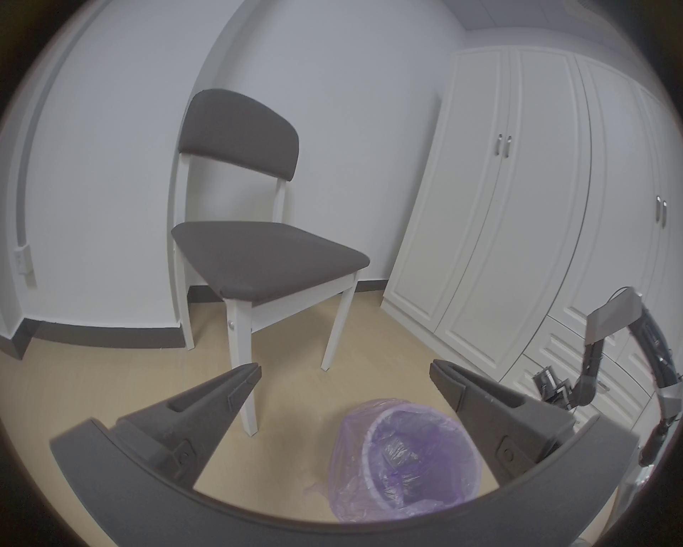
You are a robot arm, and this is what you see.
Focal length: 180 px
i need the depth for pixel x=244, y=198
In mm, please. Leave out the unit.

677

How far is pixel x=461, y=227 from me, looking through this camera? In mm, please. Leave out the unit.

749

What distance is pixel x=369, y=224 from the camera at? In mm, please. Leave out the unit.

1103

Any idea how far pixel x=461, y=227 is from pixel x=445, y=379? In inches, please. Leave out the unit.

35.0

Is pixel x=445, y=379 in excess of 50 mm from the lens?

yes

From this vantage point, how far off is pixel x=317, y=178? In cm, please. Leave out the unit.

80.8

